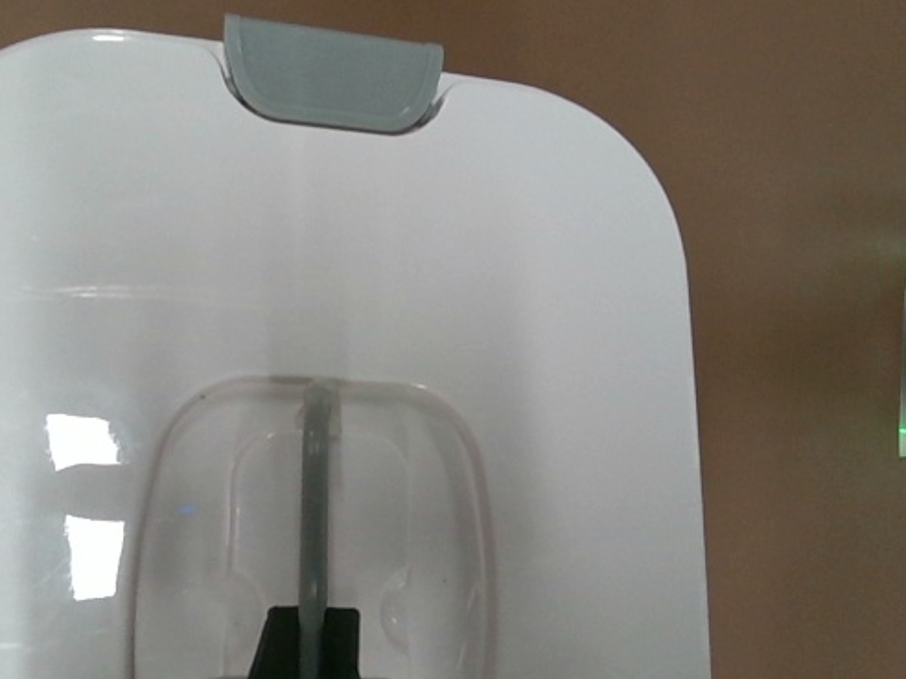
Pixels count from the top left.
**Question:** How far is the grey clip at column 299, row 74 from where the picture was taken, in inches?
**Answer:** About 7.9 in.

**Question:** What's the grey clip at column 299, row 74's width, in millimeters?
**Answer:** About 26 mm.

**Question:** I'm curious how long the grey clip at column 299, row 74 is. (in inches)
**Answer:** About 2.3 in.

